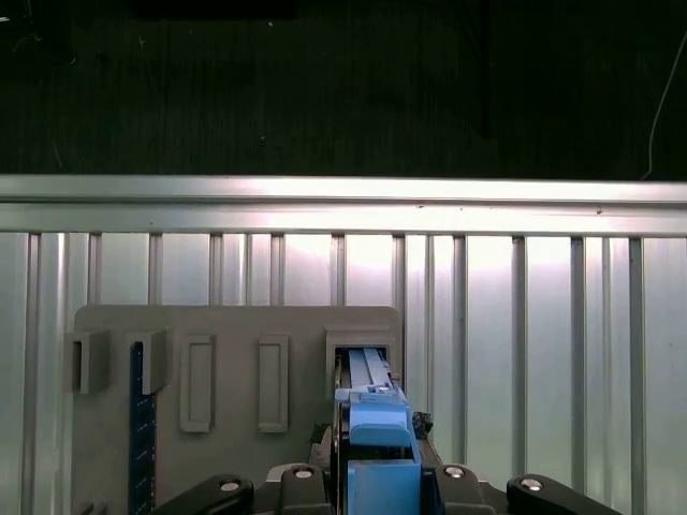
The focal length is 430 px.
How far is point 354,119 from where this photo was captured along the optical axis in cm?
110.4

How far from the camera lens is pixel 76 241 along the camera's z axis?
27.3 centimetres

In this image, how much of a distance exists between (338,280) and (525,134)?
40.30 inches

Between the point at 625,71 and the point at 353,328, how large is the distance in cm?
128.0

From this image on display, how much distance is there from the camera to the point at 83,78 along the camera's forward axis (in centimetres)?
109.7

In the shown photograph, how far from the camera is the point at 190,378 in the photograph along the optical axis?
25.7 centimetres

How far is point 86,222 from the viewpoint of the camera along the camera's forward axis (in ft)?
0.898

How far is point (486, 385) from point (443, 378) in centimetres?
2.9

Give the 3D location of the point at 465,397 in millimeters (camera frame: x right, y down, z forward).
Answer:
(80, 87, 274)

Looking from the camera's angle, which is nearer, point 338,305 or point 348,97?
point 338,305

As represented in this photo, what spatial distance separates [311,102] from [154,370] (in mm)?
984

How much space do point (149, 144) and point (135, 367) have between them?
1.003 m

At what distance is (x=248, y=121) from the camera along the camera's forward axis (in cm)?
110.1

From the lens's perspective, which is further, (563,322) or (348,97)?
(348,97)

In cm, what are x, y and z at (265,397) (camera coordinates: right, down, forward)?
(-4.7, 8.1, 25.8)

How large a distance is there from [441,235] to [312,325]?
0.336ft

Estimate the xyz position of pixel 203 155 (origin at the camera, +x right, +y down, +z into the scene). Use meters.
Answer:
(-0.358, -0.281, 1.095)

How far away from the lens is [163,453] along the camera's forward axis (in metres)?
0.262

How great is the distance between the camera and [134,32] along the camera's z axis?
110.6 centimetres

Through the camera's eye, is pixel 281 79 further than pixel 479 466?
Yes

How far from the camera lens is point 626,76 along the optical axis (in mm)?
1127
